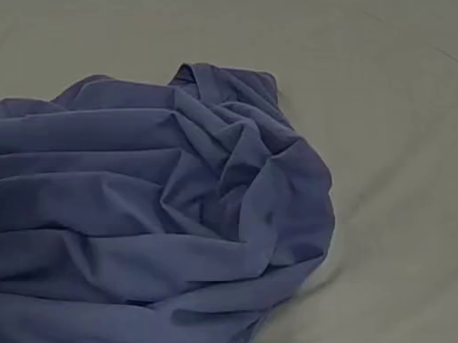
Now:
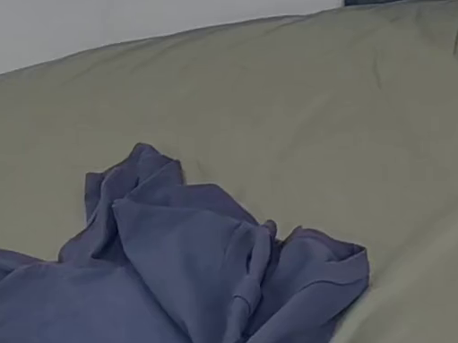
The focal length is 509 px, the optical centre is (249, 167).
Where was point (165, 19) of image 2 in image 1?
out of view
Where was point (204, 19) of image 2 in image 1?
out of view
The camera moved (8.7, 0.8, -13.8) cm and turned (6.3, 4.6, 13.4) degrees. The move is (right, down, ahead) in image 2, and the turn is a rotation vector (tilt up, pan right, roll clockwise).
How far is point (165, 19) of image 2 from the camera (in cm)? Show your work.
Same point in image 1: out of view, so can't triangulate
Depth by eye ~ 122.9 cm
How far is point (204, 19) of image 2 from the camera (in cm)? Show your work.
Same point in image 1: out of view, so can't triangulate
Depth by eye ~ 124.8 cm
